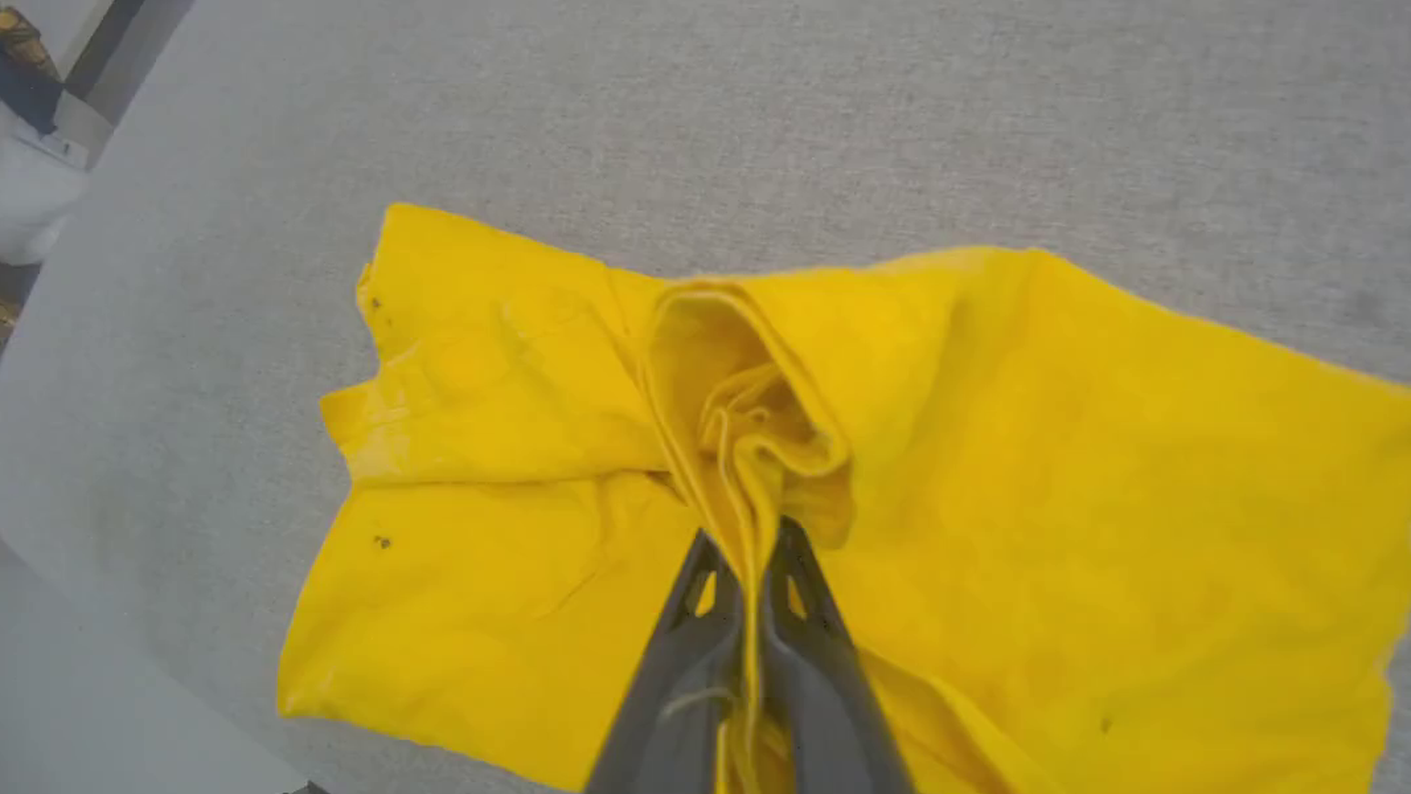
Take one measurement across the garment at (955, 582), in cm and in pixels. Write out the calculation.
True size ≈ 32.9 cm
Opposite edges: (339, 391), (1387, 716)
Size in the image = √((1387 - 339)² + (716 - 391)²) = 1097 px
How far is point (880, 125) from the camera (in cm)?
22.2
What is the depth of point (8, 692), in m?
1.063
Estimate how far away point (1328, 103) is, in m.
0.179
